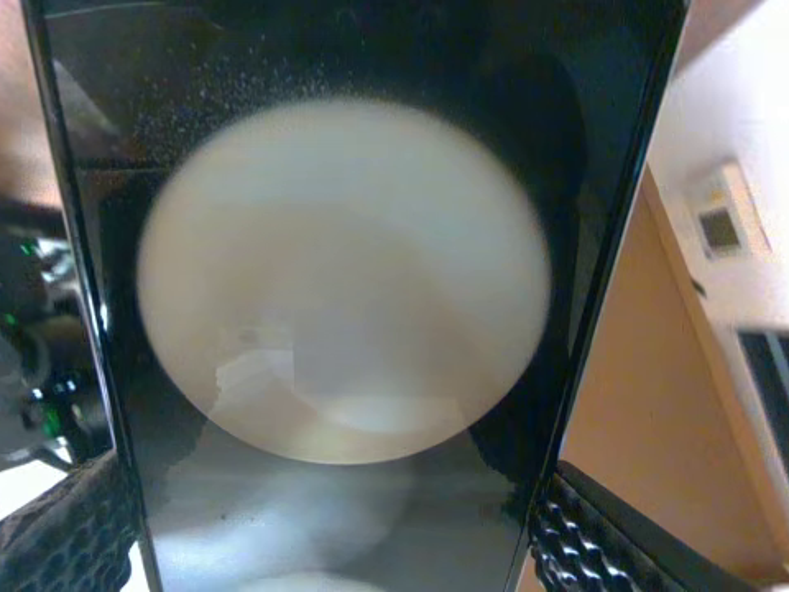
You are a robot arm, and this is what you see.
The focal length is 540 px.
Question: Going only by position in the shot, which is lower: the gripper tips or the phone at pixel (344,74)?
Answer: the gripper tips

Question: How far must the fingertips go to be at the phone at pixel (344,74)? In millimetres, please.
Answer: 68

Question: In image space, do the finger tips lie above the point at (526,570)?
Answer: yes

